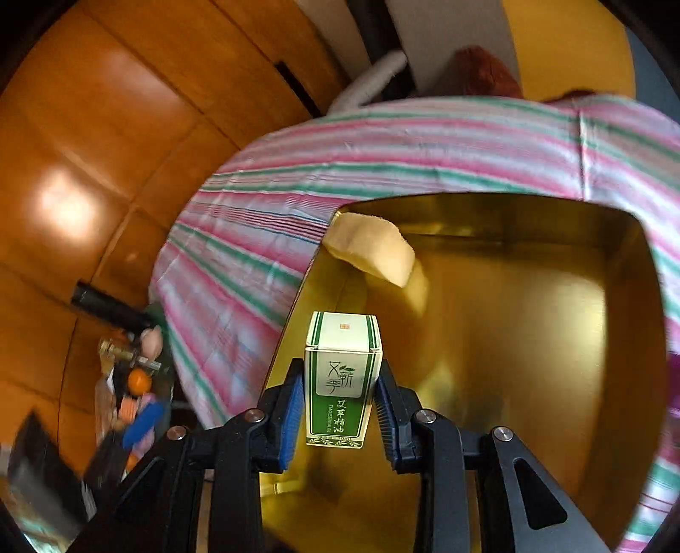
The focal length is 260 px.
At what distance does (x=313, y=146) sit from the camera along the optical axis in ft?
1.378

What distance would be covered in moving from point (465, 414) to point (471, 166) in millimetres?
245

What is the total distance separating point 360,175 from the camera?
315mm

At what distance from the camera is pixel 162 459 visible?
53 millimetres

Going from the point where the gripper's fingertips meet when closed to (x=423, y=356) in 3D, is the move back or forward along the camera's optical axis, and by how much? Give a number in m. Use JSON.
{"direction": "forward", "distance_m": 0.056}

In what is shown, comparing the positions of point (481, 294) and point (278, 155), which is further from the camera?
point (278, 155)

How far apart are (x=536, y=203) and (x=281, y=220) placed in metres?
0.314

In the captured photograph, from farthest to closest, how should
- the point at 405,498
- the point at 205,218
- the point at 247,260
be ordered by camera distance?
the point at 205,218 > the point at 247,260 > the point at 405,498

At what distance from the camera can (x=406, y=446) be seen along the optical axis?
0.225 ft

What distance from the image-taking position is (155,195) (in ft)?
2.085

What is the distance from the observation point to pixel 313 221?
1.047ft

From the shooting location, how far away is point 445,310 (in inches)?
7.53

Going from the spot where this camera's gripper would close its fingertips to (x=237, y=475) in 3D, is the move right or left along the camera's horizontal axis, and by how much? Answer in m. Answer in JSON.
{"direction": "left", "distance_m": 0.026}

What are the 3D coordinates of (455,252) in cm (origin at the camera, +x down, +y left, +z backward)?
(-3.8, -10.0, -20.4)

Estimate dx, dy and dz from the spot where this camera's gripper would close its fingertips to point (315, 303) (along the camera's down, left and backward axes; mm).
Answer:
(-31, 19, -86)

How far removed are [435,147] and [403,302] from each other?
0.209m

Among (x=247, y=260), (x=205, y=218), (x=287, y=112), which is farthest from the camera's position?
(x=287, y=112)

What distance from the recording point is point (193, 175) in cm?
70.9

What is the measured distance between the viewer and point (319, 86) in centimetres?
88.1

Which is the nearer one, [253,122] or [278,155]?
[278,155]

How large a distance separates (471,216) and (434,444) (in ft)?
0.592

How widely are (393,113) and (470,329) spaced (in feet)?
1.178

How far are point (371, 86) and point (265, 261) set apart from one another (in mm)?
572

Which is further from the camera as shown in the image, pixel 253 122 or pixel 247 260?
pixel 253 122

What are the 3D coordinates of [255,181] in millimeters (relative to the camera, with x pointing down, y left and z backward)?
(-239, 169, -482)

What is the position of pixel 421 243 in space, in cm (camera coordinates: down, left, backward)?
(-4.8, -7.5, -22.4)

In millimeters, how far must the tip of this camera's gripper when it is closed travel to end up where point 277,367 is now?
77
